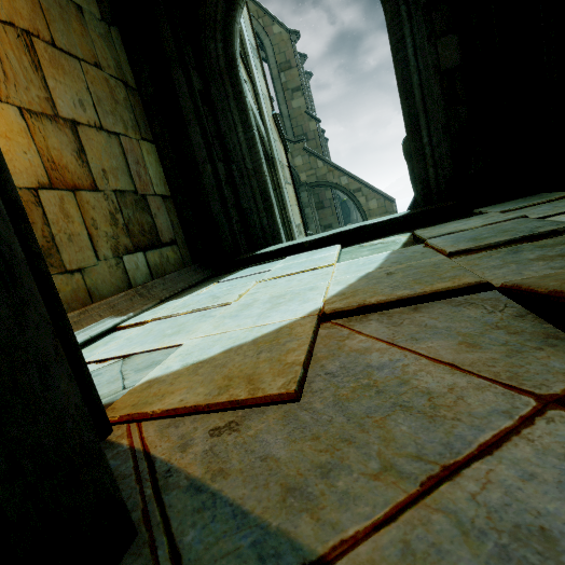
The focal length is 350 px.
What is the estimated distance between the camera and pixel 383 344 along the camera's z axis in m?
1.31

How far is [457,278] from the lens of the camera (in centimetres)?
173

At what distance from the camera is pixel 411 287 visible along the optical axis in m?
1.79

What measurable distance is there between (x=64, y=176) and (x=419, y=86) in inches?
192

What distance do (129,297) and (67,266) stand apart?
0.69m

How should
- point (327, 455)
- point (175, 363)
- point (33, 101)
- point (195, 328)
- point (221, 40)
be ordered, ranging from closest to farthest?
point (327, 455) → point (175, 363) → point (195, 328) → point (33, 101) → point (221, 40)

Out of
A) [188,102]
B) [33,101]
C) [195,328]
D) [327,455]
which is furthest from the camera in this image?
[188,102]

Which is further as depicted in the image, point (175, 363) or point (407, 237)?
point (407, 237)

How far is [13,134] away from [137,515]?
3346mm

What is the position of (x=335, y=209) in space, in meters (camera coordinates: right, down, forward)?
(4.34, -5.91, 28.43)

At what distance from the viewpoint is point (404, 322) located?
147cm

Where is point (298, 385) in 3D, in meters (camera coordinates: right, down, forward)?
(0.05, 0.34, 1.12)

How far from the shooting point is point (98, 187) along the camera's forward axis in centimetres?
371

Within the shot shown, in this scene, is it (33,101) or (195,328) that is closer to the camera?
(195,328)

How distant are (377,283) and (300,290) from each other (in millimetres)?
640

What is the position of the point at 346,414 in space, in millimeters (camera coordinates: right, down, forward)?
(174, 361, 933)

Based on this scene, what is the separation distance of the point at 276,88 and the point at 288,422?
30.5 meters

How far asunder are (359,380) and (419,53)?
5667 millimetres

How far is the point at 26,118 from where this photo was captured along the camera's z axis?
3.02 m

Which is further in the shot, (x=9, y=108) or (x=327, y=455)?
(x=9, y=108)

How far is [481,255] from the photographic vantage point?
7.31 feet

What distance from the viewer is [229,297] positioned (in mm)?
3022

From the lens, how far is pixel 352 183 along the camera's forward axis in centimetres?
2383
